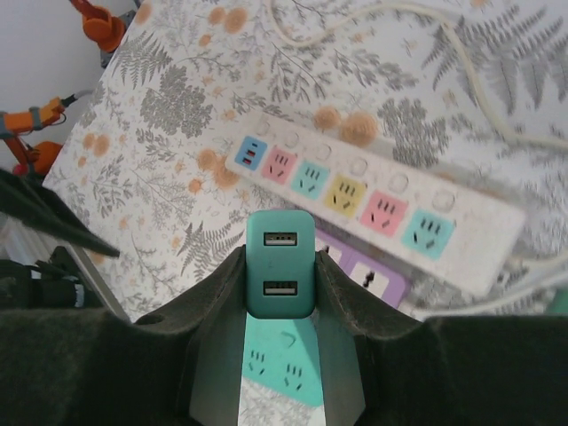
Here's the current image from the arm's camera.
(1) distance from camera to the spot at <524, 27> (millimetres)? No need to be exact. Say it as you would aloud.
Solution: Three hundred sixteen millimetres
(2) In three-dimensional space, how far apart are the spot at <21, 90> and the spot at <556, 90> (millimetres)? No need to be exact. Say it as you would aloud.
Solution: Seven hundred eighty millimetres
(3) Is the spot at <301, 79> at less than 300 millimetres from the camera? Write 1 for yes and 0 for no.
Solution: 0
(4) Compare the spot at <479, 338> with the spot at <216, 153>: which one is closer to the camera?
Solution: The spot at <479, 338>
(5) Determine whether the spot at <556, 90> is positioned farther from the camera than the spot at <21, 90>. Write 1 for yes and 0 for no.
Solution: 0
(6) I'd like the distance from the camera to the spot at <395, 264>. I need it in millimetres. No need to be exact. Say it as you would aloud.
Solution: Three hundred thirty-five millimetres
